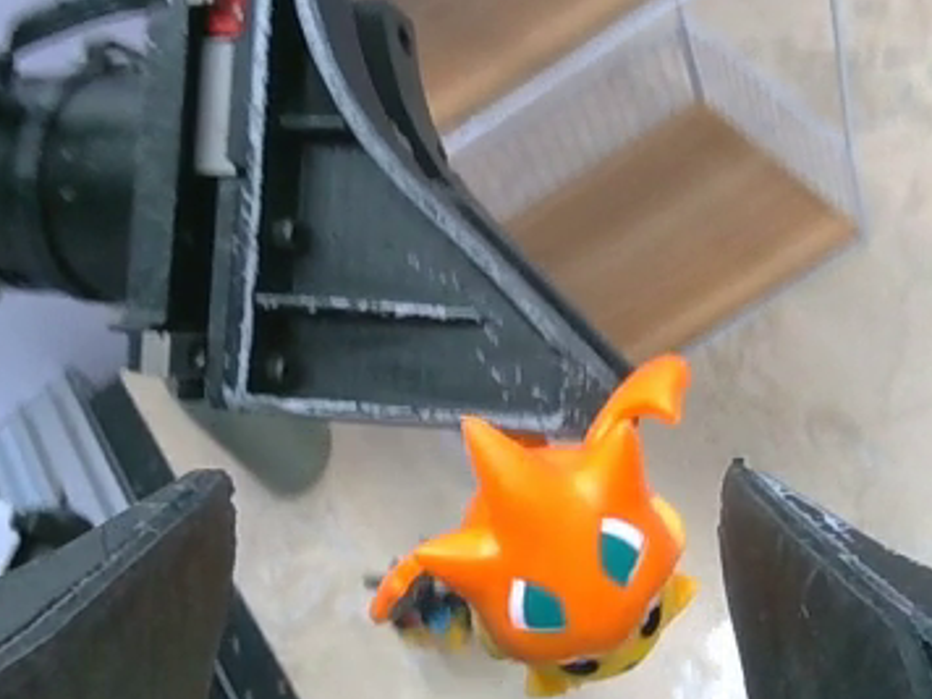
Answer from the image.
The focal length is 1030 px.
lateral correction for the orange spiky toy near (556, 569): Right
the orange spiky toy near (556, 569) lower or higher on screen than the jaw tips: Lower
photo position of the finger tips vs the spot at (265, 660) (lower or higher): Higher
